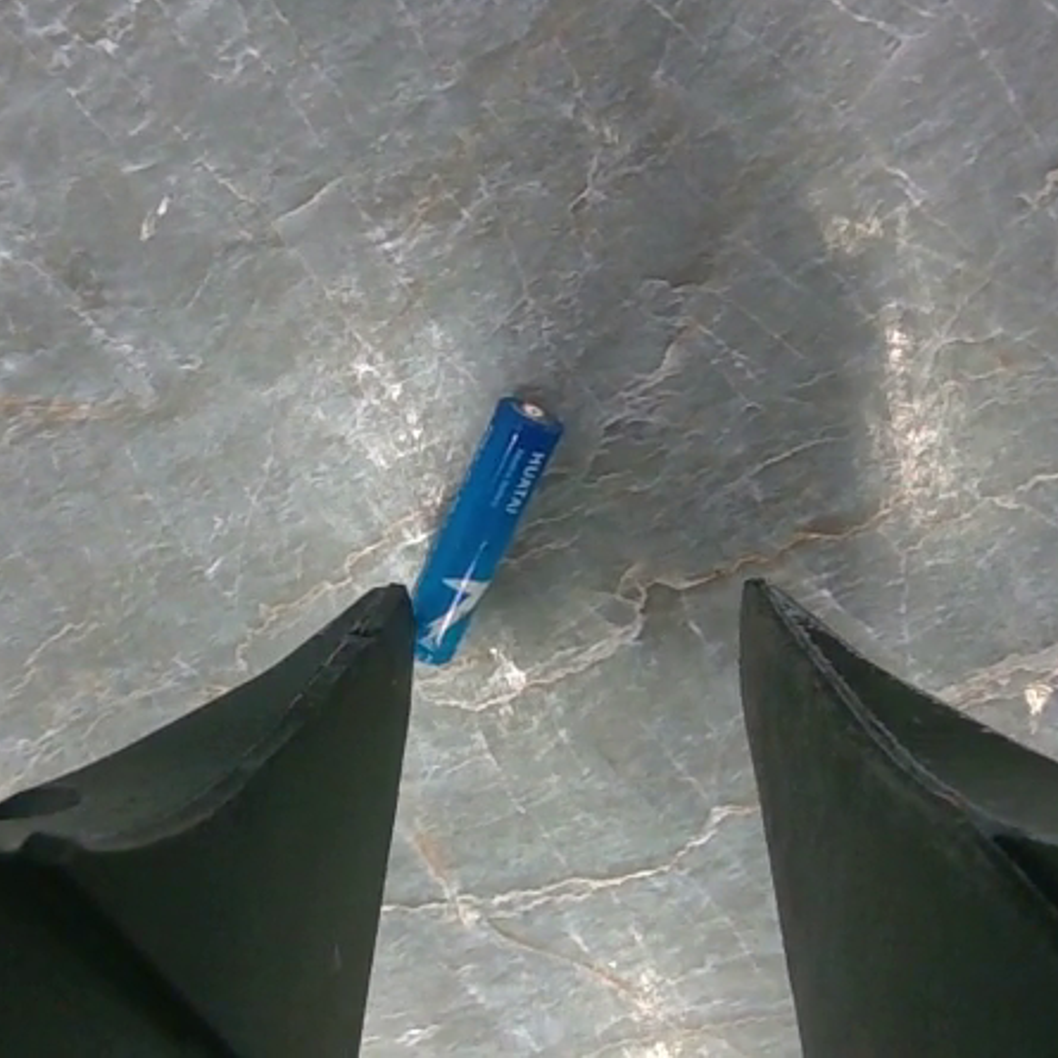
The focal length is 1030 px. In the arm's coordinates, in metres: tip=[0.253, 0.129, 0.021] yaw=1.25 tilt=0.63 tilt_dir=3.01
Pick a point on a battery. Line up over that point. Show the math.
Battery: pixel (486, 526)
Spot straight below the gripper: (586, 578)
Gap right in the picture ≈ -0.014 m
Gap up in the picture ≈ 0.011 m
Picture right, in the arm's axes = (cos(yaw), sin(yaw)) = (cos(1.25), sin(1.25)) = (0.315, 0.949)
Picture up, in the arm's axes = (-sin(yaw), cos(yaw)) = (-0.949, 0.315)
Move = gap right * picture right + gap up * picture up = -0.014 * (0.315, 0.949) + 0.011 * (-0.949, 0.315) = (-0.015, -0.010) m
Target = tip + move = (0.253, 0.129) + (-0.015, -0.010) = (0.238, 0.119) m
Length of the move = sqrt((-0.015)^2 + (-0.010)^2) = 0.018 m
Lined up to begin with (within 0.02 m)? 0.018 < 0.02, so yes
